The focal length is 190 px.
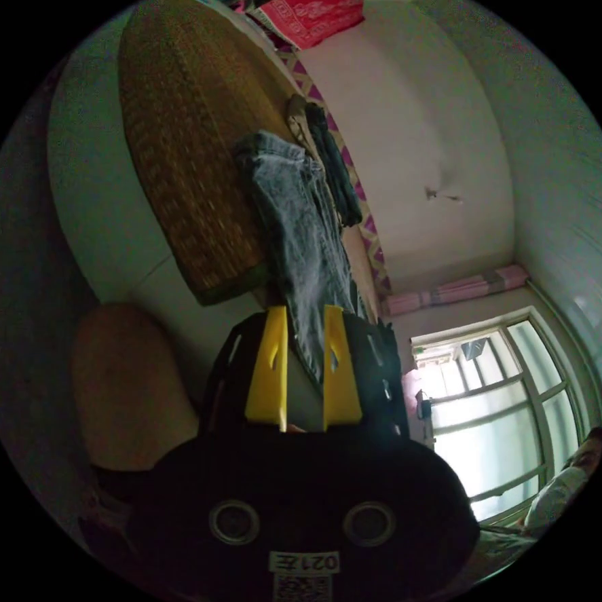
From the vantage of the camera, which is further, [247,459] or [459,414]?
[459,414]

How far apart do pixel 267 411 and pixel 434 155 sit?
2.560 meters

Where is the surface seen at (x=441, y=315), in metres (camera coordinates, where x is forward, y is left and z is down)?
(2.094, -1.831, 0.191)

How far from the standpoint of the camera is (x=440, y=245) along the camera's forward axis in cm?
204.6

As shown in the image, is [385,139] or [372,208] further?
[372,208]

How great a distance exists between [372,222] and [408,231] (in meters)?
0.481

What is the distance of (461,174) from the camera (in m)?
1.401

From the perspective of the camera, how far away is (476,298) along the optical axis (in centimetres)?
194.1

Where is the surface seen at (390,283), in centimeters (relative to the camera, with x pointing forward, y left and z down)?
(262.5, -131.3, -26.3)

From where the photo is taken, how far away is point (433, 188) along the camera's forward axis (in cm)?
165.2

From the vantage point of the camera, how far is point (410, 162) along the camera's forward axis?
61.70 inches

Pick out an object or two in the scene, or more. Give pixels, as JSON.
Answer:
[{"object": "grey jeans", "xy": [296, 210]}, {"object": "woven mat", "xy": [184, 142]}]

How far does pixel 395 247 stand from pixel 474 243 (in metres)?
1.166

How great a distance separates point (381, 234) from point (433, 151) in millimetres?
1223

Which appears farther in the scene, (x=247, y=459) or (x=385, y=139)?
(x=385, y=139)

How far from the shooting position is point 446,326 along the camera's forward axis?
1979mm

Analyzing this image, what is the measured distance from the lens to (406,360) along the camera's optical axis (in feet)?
6.465

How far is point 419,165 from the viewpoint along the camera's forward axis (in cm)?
155.0
